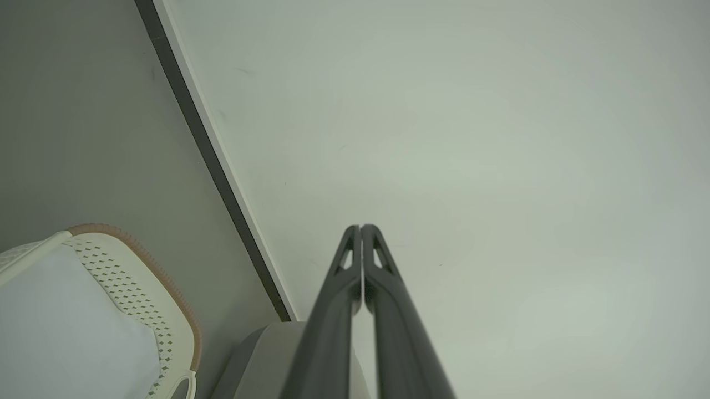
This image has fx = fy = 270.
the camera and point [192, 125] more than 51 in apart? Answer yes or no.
No.

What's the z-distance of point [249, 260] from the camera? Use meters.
0.868

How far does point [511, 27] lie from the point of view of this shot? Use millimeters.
509

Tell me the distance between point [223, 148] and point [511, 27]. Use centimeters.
69.7

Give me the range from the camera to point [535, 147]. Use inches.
24.3

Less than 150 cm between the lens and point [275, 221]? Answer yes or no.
Yes.

